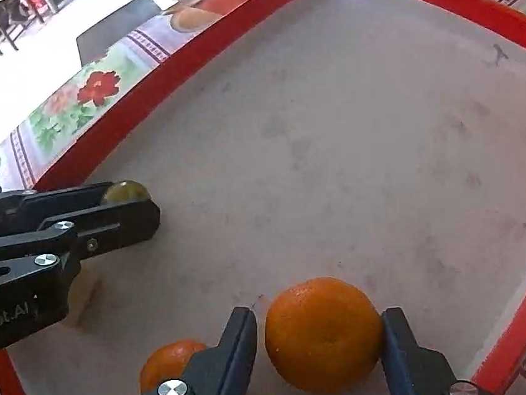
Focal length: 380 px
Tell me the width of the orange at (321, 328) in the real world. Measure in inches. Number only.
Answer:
1.4
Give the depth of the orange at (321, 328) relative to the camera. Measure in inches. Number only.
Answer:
4.1
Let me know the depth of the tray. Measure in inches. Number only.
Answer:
6.6
